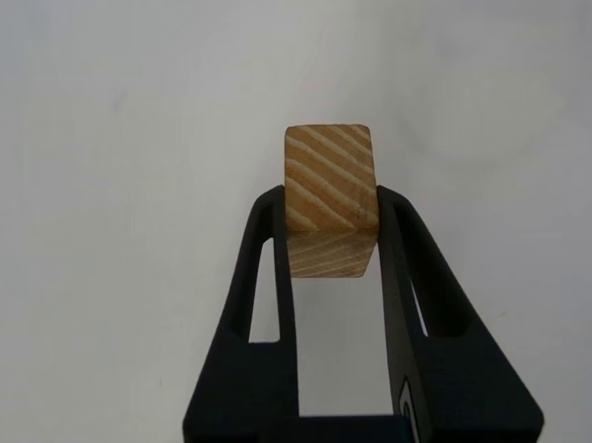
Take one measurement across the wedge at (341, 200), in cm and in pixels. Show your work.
Physical size ≈ 2.5 cm
Opposite edges: (285, 203), (377, 199)
Size in the image = √((377 − 285)² + (203 − 199)²) = 92 px
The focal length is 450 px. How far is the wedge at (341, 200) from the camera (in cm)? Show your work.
Depth = focal length × physical size / size in the image = 450 × 2.5 / 92 = 12.2 cm
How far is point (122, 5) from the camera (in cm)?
26.1
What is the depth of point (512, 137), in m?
0.271
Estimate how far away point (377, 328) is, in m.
0.294
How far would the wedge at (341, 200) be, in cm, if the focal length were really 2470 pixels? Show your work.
Depth = focal length × physical size / size in the image = 2470 × 2.5 / 92 = 67.1 cm
